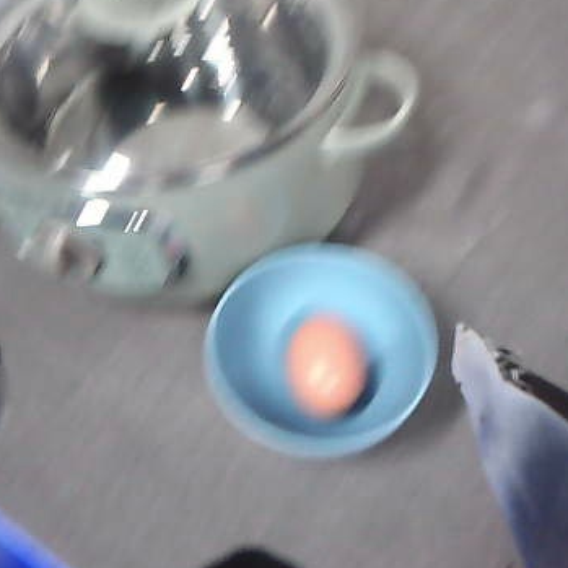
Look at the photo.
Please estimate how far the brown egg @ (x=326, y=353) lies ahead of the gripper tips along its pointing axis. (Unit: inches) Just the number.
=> 9.0
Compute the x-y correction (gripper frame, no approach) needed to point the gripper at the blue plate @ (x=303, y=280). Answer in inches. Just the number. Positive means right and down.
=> (1.5, 4.4)
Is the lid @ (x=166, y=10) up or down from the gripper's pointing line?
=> up
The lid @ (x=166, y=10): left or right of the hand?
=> left
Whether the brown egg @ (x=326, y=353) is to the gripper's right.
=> Yes
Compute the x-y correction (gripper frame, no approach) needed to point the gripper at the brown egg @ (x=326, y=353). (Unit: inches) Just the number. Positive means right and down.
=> (1.9, 5.5)
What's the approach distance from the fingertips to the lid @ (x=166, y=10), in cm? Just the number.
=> 29.1
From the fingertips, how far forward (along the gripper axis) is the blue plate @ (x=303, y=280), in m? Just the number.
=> 0.265
